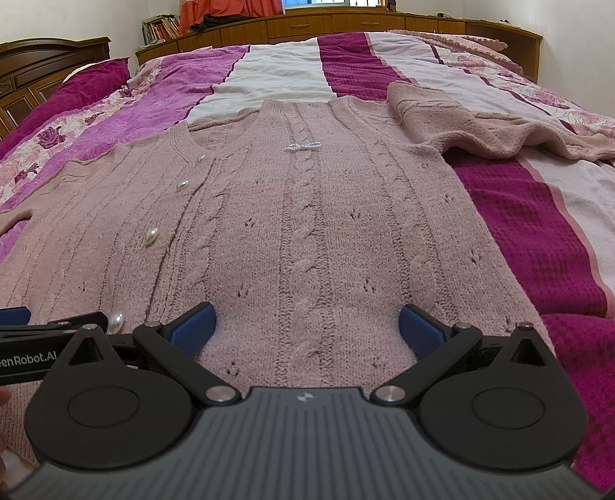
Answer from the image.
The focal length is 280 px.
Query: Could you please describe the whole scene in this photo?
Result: A dusty-pink knitted garment with pearly buttons is spread out on a bed covered with a purple, white and floral bedspread. A black and grey gripper with blue pads on its fingers reaches in from the bottom of the view. Behind the bed are wooden furniture, a few books and some reddish-orange fabric against pale walls.
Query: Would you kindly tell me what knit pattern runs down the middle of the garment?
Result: A braided cable-knit pattern
Query: Which is closest to the camera between the small beaded bow near <302, 146> and point <216, 239>?
Result: Point <216, 239> is closer.
Query: Who is nearer to the camera, point <245, 358> or point <255, 187>?
Result: The nearer one is point <245, 358>.
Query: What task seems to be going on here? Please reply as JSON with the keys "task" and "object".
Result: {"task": "handling a garment laid out on a bed, possibly to fold or straighten it", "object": "pink knitted cardigan"}
